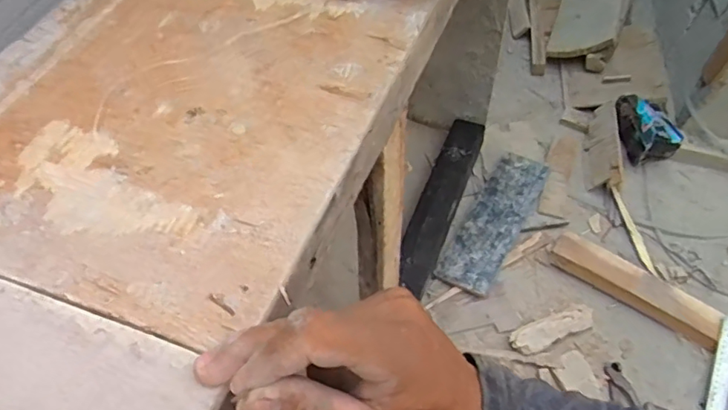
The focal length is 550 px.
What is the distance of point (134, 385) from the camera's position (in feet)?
0.899

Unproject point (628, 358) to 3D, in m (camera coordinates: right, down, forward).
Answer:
(0.439, 0.253, 0.899)

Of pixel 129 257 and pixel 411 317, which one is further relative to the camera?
pixel 129 257

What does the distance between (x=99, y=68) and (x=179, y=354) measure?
260 mm

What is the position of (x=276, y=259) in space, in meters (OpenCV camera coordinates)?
(-0.049, 0.031, 0.314)

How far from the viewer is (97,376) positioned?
0.278 metres

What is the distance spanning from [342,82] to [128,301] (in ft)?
0.669

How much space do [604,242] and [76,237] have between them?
3.060ft

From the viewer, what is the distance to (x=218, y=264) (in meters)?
0.314

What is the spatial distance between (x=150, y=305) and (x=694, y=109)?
1189mm

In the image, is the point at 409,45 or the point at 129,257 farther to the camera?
the point at 409,45

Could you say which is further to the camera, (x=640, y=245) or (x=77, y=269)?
(x=640, y=245)

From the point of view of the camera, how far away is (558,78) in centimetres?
133.5

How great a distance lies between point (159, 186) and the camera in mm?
351

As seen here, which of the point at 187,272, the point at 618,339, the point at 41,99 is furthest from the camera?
the point at 618,339

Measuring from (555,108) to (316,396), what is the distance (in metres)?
1.169

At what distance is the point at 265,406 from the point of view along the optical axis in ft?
0.824

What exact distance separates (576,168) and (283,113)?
86.7 cm

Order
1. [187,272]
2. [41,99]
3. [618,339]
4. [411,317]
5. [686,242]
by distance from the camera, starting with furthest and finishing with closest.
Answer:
[686,242] → [618,339] → [41,99] → [187,272] → [411,317]

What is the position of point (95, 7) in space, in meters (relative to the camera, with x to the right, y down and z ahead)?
(-0.233, -0.172, 0.493)

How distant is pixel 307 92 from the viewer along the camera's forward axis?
1.300ft

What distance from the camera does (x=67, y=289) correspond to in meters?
0.312

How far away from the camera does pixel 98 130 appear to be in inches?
15.27
